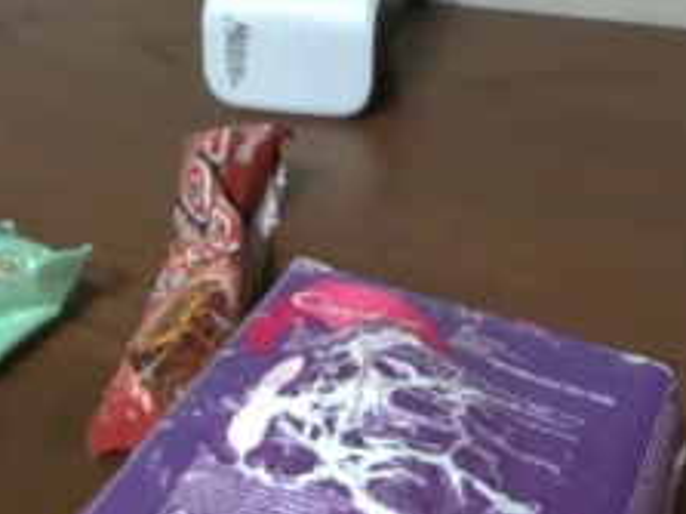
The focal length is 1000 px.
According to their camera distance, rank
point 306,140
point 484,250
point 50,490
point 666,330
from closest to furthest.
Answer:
1. point 50,490
2. point 666,330
3. point 484,250
4. point 306,140

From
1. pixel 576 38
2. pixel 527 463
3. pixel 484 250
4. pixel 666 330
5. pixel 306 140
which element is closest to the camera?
pixel 527 463

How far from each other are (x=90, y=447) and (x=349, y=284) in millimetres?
98

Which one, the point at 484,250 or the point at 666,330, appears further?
the point at 484,250

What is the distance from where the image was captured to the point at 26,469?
32.7 centimetres

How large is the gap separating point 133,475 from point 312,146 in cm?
24.7

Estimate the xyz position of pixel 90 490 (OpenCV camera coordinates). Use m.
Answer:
(-0.076, 0.070, 0.319)

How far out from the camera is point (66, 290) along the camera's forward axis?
37.5 centimetres

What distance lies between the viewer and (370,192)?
437 millimetres

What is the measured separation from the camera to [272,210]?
405mm

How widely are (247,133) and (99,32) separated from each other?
0.771 feet

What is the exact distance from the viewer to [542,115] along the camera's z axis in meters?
0.483

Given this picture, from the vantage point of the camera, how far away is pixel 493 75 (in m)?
0.519

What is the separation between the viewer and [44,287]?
1.207ft

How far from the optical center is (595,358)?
27.0cm

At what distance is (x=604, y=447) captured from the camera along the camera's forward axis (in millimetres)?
245

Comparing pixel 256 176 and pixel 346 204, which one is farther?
pixel 346 204

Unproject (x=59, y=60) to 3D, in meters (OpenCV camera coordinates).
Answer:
(-0.156, -0.110, 0.562)

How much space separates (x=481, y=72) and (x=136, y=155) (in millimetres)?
183

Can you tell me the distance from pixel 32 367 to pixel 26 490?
0.056m

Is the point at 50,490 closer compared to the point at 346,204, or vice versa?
the point at 50,490

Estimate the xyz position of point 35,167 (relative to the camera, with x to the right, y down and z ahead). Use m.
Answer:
(-0.140, -0.042, 0.470)

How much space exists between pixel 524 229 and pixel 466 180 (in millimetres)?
44
